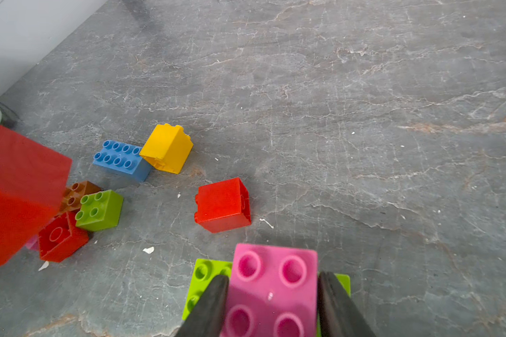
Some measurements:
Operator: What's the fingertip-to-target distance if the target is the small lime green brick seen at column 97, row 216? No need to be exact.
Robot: Roughly 0.22 metres
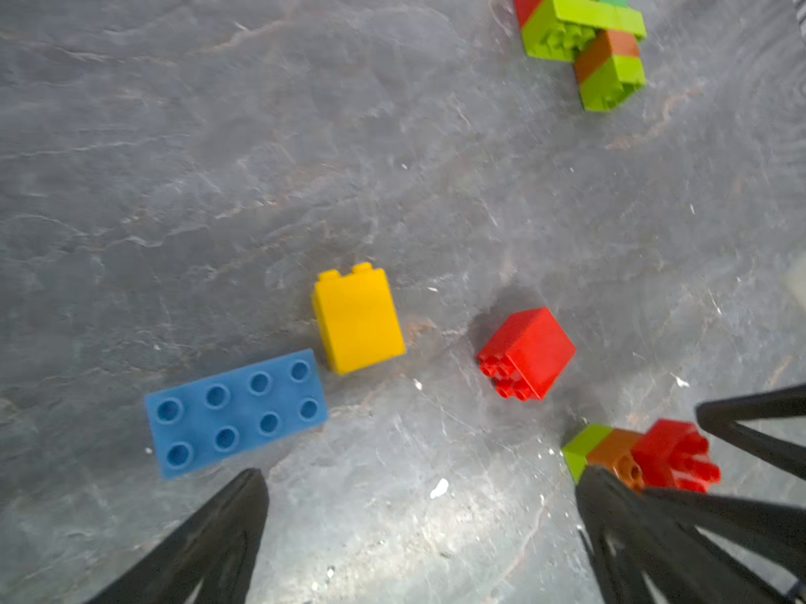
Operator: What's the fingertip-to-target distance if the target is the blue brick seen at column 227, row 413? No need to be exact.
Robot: Roughly 0.09 metres
